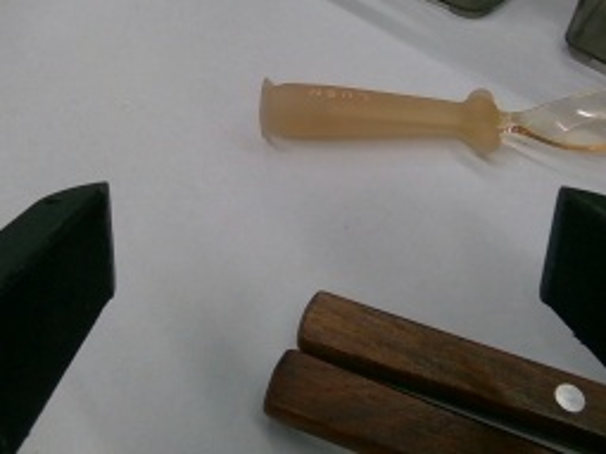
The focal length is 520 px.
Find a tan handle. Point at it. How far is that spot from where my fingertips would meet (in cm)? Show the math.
Where the fingertips would meet: pixel (316, 199), depth ~ 11.2 cm
Tan handle: pixel (307, 112), depth ~ 17.3 cm
Ahead = object depth - fingertip depth = 17.3 - 11.2 = 6.1 cm
Right of the fingertips ~ 0.2 cm
Down from the fingertips ~ -2.5 cm
Distance = sqrt(ahead**2 + right**2 + down**2) = sqrt(6.1**2 + 0.2**2 + (-2.5)**2) = 6.6 cm
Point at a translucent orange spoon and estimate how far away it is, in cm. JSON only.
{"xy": [602, 120], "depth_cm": 17.2}
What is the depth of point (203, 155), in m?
0.183
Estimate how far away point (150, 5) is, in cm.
25.4
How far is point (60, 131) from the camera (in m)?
0.199
